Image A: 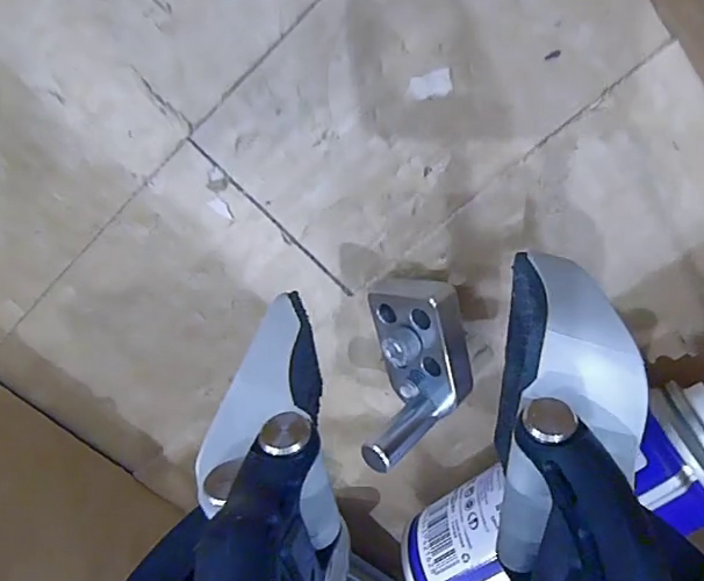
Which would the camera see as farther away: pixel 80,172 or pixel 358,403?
That would be pixel 358,403.
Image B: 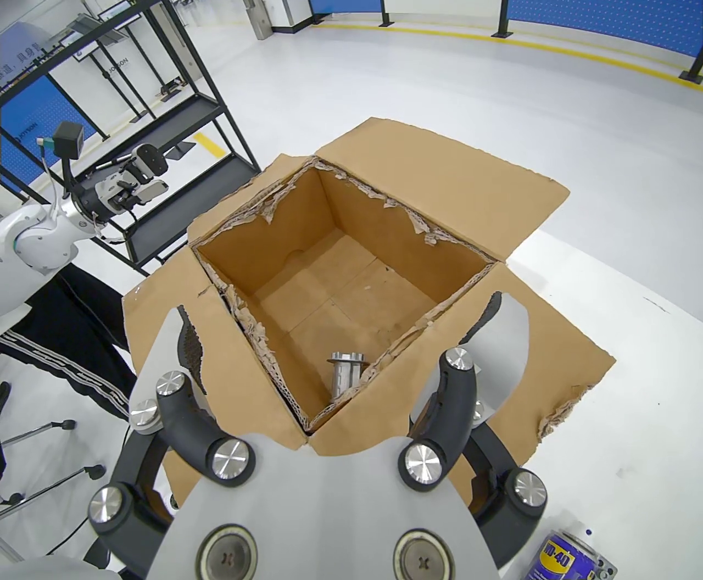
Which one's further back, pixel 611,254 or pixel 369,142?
The farther one is pixel 611,254.
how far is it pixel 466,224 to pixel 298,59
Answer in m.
Somewhere around 3.646 m.
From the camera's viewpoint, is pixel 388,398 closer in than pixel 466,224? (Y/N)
Y
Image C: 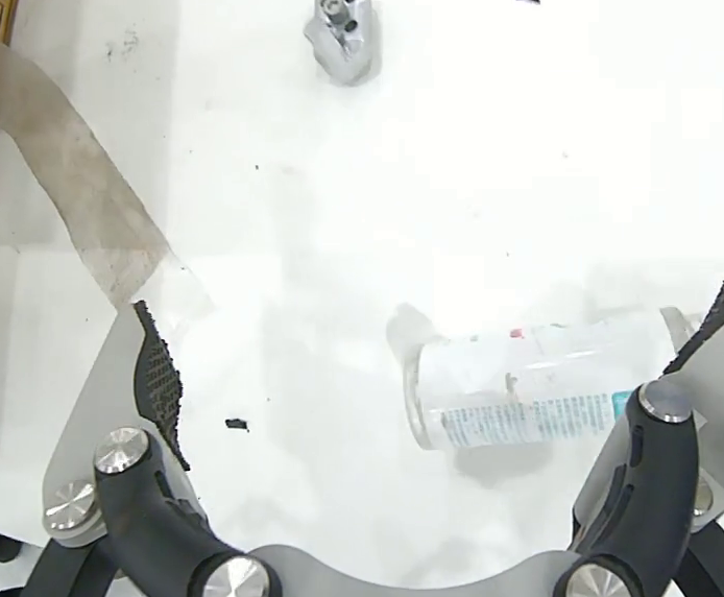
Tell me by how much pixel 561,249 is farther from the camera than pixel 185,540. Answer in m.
by 0.114 m
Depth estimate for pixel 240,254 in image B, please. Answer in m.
Roughly 0.424 m from the viewpoint.
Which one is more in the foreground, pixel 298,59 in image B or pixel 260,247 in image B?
pixel 260,247 in image B
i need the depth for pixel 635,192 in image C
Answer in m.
The depth is 0.179 m.
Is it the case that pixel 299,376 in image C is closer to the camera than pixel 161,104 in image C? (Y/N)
Y
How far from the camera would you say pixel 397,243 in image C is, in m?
The camera is 0.219 m from pixel 397,243 in image C.
